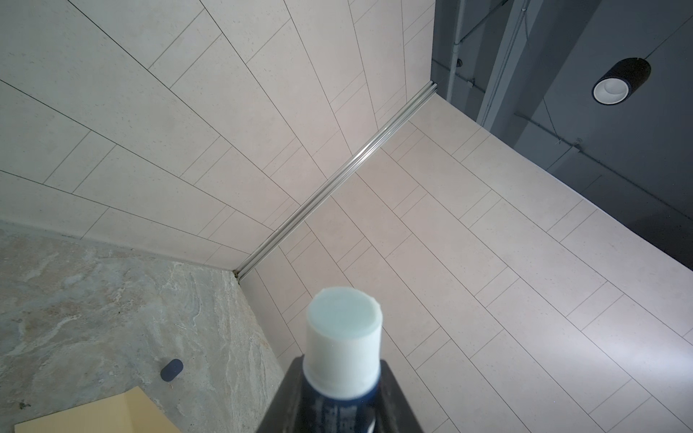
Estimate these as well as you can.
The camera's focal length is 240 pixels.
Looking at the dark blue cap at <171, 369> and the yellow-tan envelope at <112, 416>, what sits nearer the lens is the yellow-tan envelope.
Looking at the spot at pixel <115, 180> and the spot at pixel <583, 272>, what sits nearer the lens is the spot at pixel <115, 180>.
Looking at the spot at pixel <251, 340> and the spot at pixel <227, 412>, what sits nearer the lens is the spot at pixel <227, 412>.
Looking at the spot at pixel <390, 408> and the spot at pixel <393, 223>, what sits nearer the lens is the spot at pixel <390, 408>.
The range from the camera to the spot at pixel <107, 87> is thirty-eight centimetres.
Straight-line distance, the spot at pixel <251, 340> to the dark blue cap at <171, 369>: twenty-seven centimetres.
